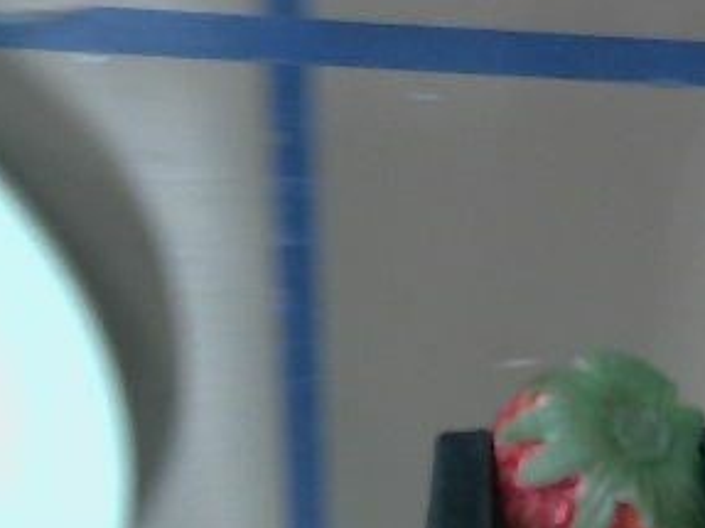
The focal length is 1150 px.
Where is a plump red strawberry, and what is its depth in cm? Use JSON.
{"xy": [603, 497], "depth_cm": 13.7}
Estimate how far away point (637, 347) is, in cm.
26.5
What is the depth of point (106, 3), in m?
0.23
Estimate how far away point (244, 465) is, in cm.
27.4
